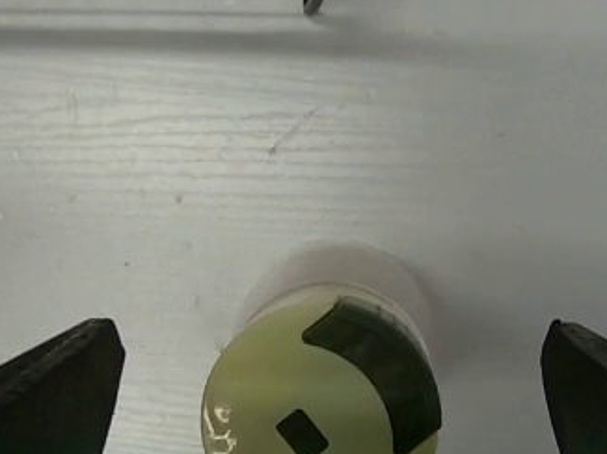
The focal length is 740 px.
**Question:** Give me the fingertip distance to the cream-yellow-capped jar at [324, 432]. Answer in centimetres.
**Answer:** 2.0

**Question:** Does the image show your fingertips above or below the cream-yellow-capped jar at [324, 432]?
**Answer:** above

